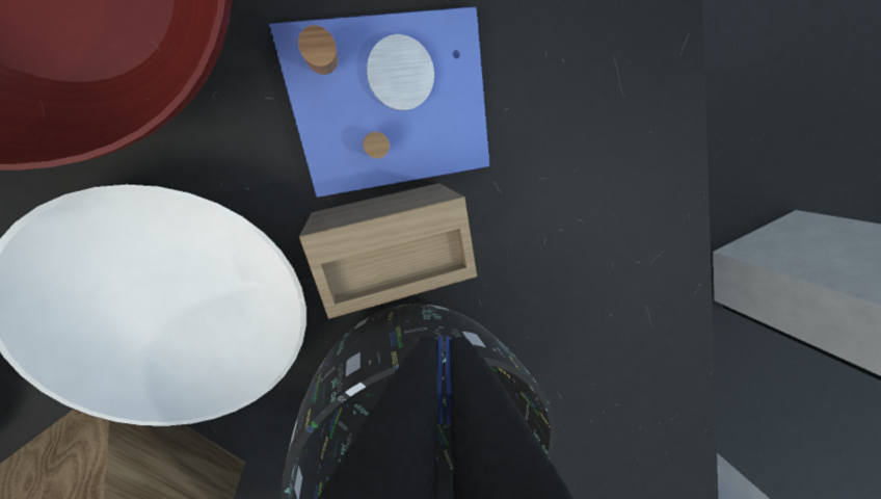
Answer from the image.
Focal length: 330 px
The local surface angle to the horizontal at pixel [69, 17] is 0°.
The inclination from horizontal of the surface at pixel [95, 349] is 35°.
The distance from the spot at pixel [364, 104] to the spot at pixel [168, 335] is 20 cm.
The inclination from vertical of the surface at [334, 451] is 15°.
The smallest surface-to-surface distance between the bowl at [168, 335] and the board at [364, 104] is 4 cm.
